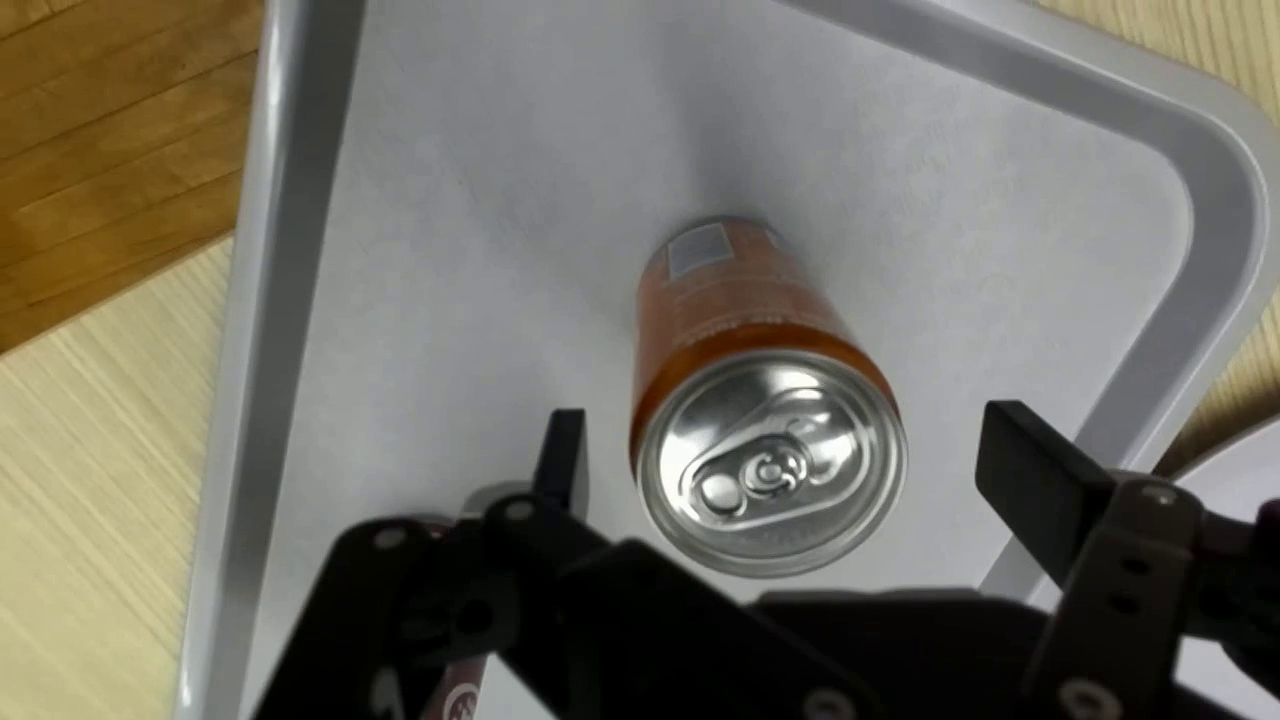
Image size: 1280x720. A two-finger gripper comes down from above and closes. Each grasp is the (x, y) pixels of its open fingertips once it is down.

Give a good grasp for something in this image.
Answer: [[596, 444], [913, 354]]

